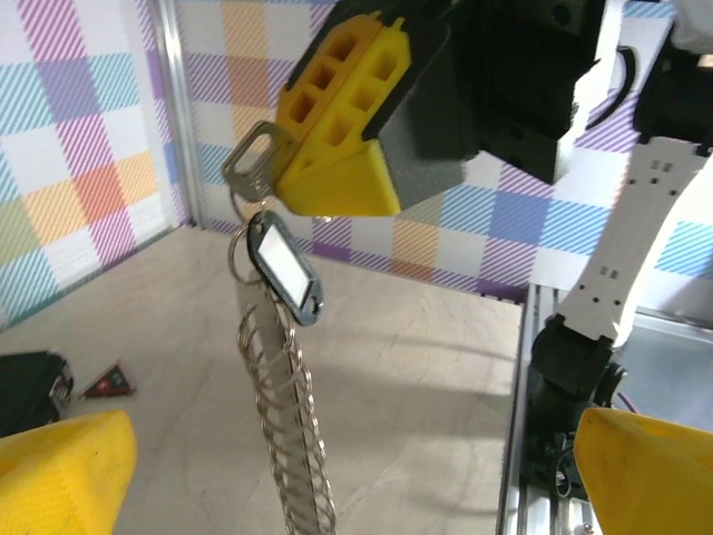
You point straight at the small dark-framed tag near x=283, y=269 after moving 2.2cm to the left and 0.9cm up.
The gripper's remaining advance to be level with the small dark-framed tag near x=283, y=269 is 6.1cm.
